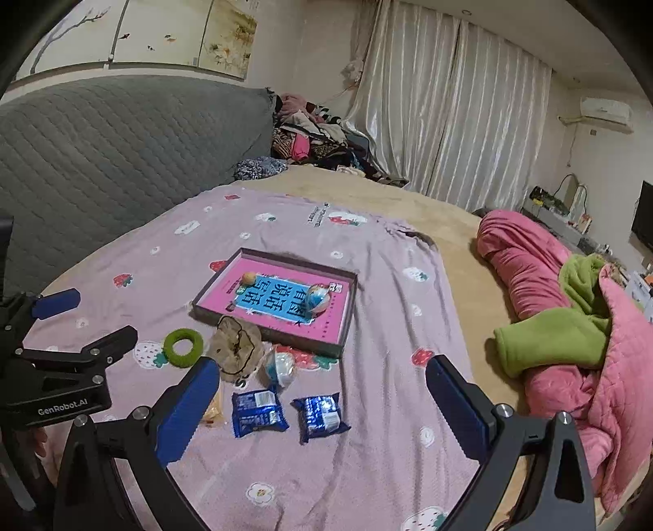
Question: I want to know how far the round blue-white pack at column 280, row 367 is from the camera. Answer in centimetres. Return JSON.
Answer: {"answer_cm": 33.7}

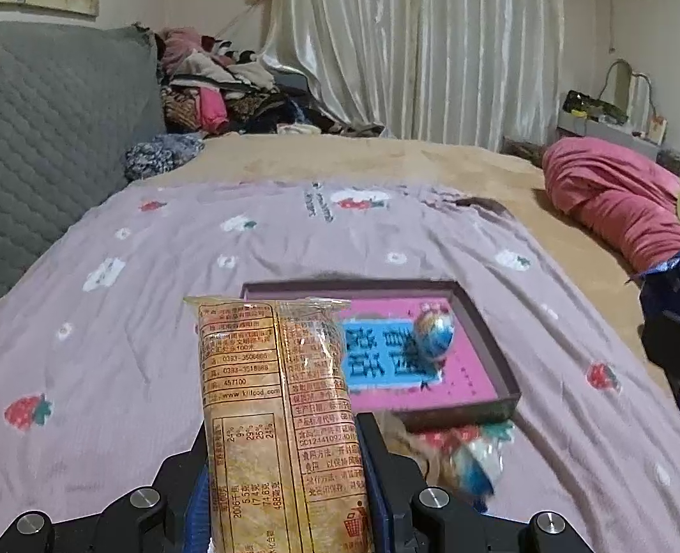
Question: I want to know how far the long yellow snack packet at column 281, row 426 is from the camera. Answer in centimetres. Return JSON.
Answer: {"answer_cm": 9.1}

